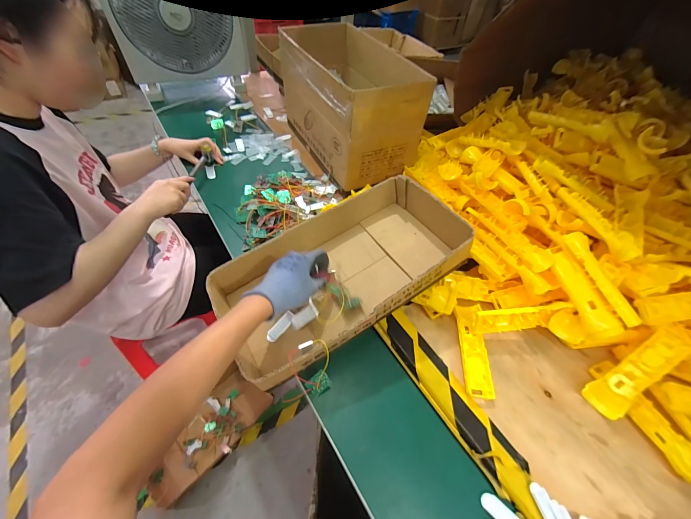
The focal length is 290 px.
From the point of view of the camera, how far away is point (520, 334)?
535 millimetres

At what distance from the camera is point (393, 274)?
548 millimetres

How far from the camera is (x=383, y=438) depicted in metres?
0.43

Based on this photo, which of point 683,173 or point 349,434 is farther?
point 683,173

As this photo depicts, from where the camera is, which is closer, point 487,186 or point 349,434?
point 349,434

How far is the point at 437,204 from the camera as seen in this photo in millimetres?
534

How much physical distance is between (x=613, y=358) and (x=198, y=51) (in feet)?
4.61

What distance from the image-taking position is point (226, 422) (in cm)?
105.0

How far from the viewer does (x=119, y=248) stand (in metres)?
0.54

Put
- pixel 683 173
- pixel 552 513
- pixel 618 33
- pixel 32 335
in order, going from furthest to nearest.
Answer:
pixel 32 335 → pixel 618 33 → pixel 683 173 → pixel 552 513

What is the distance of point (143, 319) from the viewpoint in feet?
2.37

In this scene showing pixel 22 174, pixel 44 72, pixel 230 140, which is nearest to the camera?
pixel 22 174

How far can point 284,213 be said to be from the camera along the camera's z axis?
64.3 cm

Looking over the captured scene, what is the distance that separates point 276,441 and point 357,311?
0.81 m

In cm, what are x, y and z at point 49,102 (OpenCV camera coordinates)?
(-53.6, -28.3, 53.2)

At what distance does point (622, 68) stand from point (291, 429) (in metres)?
1.53

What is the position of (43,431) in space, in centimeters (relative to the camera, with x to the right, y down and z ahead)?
(-103.9, 59.1, 101.1)

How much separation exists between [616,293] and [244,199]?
2.445ft

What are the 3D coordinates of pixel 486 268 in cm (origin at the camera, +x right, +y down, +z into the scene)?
(26.2, 1.8, 54.8)

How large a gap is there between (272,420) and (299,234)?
32.97 inches

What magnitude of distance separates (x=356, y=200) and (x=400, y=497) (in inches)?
19.37

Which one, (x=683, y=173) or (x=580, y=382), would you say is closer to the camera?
(x=580, y=382)

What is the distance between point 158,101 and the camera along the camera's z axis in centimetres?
106.7
